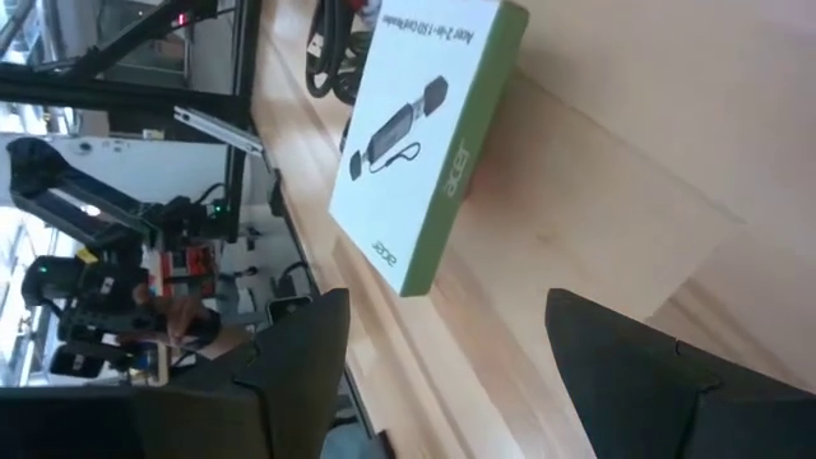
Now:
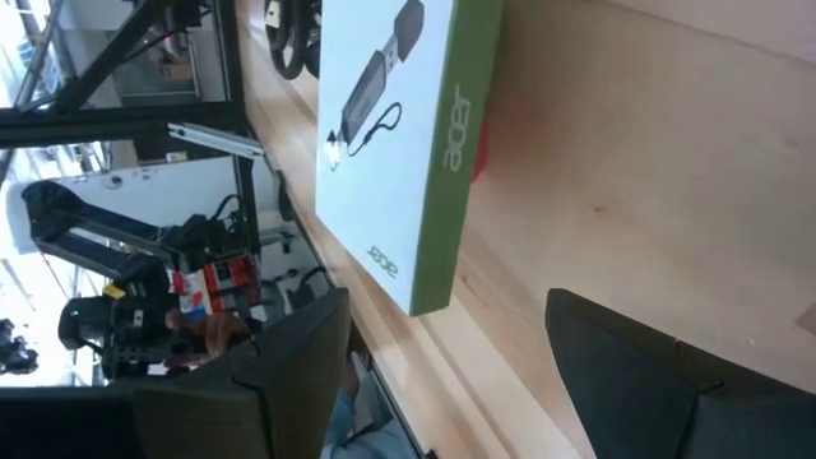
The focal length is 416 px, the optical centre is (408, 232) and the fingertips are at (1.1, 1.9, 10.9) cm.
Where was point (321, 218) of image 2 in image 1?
[332, 216]
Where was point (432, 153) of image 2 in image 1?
[438, 182]
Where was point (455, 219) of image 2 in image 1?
[445, 230]
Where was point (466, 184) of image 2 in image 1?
[456, 206]
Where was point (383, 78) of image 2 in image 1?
[409, 123]
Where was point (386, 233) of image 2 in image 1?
[389, 232]
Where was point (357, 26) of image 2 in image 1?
[393, 80]
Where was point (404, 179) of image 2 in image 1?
[414, 195]
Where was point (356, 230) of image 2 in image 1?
[364, 227]
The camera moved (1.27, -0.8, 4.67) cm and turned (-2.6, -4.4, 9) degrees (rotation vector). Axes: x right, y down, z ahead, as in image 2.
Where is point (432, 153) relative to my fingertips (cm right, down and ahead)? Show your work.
In image 1: (438, 182)
Lens distortion: small
Without the rotation = (438, 182) rotated by (2.6, 4.4, -9) degrees = (461, 156)
Disparity in x = 461 - 432 = 29 px
Pixels from centre = 461 - 408 = 53 px
Depth = (focal length × move right - pixels from centre × move ahead) / disparity = (416 × 1.27 - 53 × 4.67) / 29 = (528.32 - 247.51) / 29 = 280.81 / 29 = 9.7 cm
Right of the camera = (x - centre x) × depth / focal length = (432 - 408) × 9.7 / 416 = 0.6 cm
Down from the camera = (y - centre y) × depth / focal length = (153 - 232) × 9.7 / 416 = -1.8 cm
Offset = (right, down, depth) - fingertips = (0.6, -1.8, 9.7) - (1.1, 1.9, 10.9) = (-0.5, -3.7, -1.2) cm
Between the fingers? no
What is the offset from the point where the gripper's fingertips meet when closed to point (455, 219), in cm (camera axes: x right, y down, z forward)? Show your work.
In image 1: (445, 230)
Lens distortion: small
Without the rotation = (445, 230) rotated by (2.6, 4.4, -9) degrees = (475, 203)
Disparity in x = 475 - 455 = 20 px
Pixels from centre = 475 - 408 = 67 px
Depth = (focal length × move right - pixels from centre × move ahead) / disparity = (416 × 1.27 - 67 × 4.67) / 20 = (528.32 - 312.89) / 20 = 215.43 / 20 = 10.8 cm
Right of the camera = (x - centre x) × depth / focal length = (455 - 408) × 10.8 / 416 = 1.2 cm
Down from the camera = (y - centre y) × depth / focal length = (219 - 232) × 10.8 / 416 = -0.3 cm
Offset = (right, down, depth) - fingertips = (1.2, -0.3, 10.8) - (1.1, 1.9, 10.9) = (0.1, -2.2, -0.1) cm
Between the fingers? no
